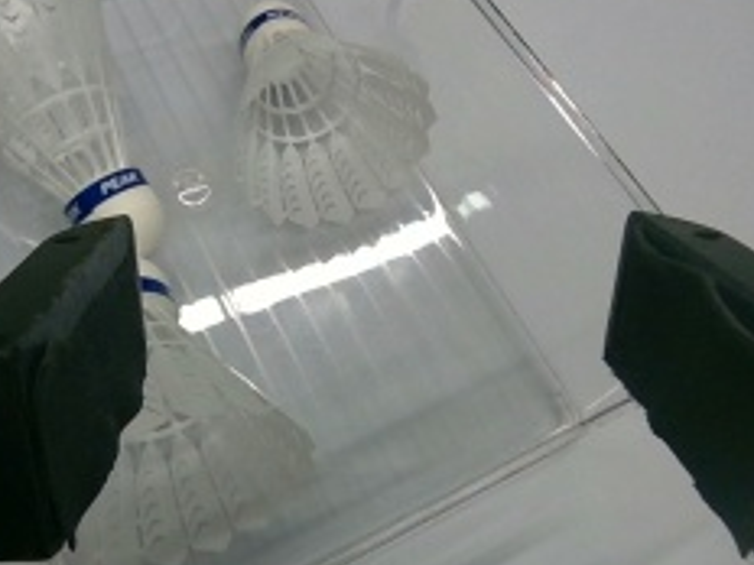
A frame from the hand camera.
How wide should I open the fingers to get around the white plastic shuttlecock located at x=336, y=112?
66 millimetres

